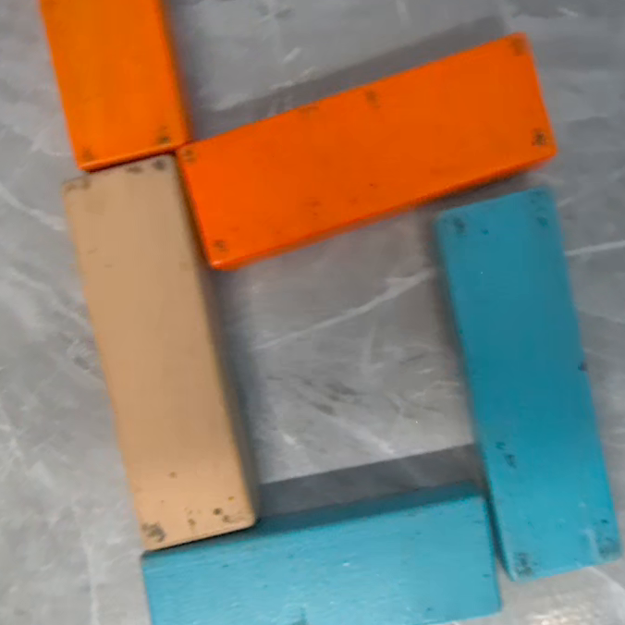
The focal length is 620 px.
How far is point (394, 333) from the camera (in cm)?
17.0
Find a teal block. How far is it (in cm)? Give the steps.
Pixel: (343, 572)
Opposite edges: (150, 605), (492, 546)
Size in pixels = sqrt((492 - 150)**2 + (605 - 546)**2) = 347 px
Physical size ~ 8.9 cm
Depth = focal length * physical size / size in pixels = 620 * 8.9 / 347 = 15.9 cm
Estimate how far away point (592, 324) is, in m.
0.170
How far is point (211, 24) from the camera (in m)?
0.166
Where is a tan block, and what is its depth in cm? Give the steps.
Pixel: (152, 306)
Opposite edges: (102, 365), (219, 338)
Size in pixels = sqrt((219 - 102)**2 + (365 - 338)**2) = 120 px
Physical size ~ 3.1 cm
Depth = focal length * physical size / size in pixels = 620 * 3.1 / 120 = 16.0 cm
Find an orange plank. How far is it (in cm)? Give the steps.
Pixel: (447, 125)
Opposite edges: (194, 212), (541, 95)
Size in pixels = sqrt((541 - 194)**2 + (212 - 95)**2) = 366 px
Physical size ~ 8.9 cm
Depth = focal length * physical size / size in pixels = 620 * 8.9 / 366 = 15.1 cm
